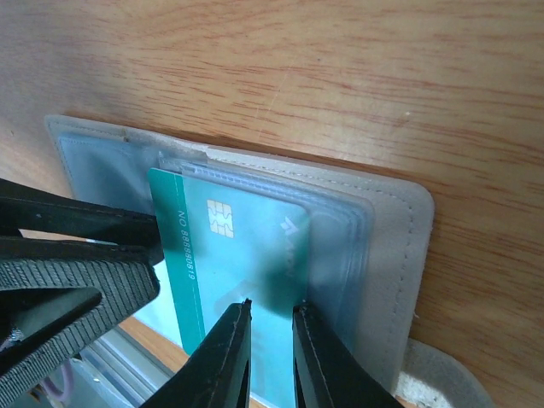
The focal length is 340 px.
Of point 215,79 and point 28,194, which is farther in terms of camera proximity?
point 28,194

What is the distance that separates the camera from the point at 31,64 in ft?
0.465

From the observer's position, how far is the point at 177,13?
8.2 cm

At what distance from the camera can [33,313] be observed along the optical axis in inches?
4.66

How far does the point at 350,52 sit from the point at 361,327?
0.205 ft

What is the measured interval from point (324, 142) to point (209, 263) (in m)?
0.055

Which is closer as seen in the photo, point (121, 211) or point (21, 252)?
point (21, 252)

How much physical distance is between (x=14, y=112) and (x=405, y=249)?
207 mm

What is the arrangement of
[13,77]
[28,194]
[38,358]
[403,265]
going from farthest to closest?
[13,77] > [28,194] > [38,358] > [403,265]

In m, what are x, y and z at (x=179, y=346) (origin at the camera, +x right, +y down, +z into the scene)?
(-0.047, 0.073, 0.171)

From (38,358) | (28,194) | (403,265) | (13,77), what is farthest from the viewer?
(13,77)

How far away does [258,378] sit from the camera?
0.120m

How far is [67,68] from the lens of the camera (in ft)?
0.410

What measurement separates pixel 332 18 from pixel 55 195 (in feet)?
0.355

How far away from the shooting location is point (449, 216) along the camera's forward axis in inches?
2.49

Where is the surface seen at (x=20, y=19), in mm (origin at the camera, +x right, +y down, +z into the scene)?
(-99, -73, 130)

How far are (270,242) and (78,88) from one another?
0.327ft

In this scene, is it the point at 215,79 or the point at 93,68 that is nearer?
the point at 215,79

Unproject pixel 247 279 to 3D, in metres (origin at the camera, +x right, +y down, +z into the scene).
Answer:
(-0.007, 0.022, 0.098)

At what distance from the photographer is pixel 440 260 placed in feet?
0.223

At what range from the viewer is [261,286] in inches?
3.79

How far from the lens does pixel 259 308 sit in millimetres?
101

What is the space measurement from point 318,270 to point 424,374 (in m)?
0.035
